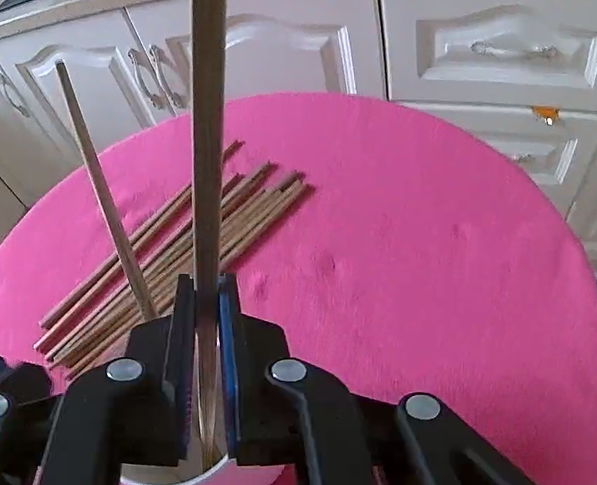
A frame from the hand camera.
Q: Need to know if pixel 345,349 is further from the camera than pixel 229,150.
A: No
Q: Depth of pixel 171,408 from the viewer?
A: 77 mm
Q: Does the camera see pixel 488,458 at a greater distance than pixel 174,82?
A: No
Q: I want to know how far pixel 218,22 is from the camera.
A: 74 mm
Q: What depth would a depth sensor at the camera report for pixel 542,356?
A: 251 mm
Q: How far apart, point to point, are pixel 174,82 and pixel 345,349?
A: 604 mm
